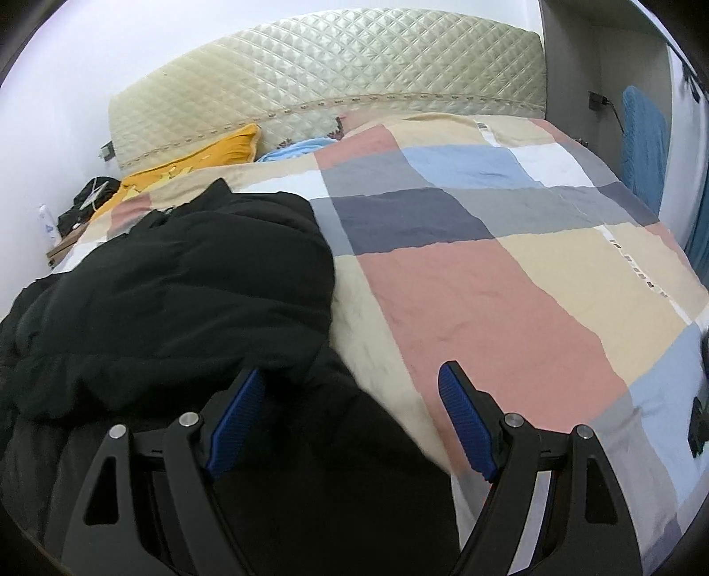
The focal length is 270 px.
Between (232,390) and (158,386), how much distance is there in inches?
2.15

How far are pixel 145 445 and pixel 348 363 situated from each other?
0.513 feet

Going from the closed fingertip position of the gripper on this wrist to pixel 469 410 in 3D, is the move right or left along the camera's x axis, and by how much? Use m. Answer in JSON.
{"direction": "right", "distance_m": 0.039}

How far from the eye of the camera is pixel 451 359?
0.189m

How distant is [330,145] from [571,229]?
0.551 metres

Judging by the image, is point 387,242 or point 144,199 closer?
point 387,242

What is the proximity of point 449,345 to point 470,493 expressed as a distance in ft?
0.372

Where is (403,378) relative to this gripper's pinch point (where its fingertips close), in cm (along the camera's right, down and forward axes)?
(3.5, 2.4, 5.5)

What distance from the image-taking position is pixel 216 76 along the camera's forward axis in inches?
24.16

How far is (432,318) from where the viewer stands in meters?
0.222

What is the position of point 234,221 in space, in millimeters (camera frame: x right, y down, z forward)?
(-82, -49, 173)

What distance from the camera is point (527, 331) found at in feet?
0.648

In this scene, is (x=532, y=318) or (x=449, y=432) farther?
(x=532, y=318)

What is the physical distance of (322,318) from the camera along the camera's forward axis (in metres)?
0.169

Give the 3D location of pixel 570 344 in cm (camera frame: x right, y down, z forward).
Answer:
(18.9, 4.5, 17.7)

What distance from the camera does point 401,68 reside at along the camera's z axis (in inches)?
24.91

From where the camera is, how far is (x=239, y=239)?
166mm

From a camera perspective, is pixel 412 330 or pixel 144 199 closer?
pixel 412 330

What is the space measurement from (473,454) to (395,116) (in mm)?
722

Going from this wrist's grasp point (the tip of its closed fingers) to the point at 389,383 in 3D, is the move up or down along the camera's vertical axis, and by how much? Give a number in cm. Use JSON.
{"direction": "down", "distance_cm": 2.7}

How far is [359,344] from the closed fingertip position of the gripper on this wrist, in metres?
0.083

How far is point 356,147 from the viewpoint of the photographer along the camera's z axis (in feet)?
1.775

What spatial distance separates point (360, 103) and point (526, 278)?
2.508ft

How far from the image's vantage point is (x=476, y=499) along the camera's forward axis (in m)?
0.107

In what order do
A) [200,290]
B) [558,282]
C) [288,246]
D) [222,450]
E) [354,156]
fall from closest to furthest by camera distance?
[222,450], [200,290], [288,246], [558,282], [354,156]

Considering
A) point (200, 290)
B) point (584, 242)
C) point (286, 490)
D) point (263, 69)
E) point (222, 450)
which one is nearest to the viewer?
point (222, 450)

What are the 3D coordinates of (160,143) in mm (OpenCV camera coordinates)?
(-727, -559, 726)
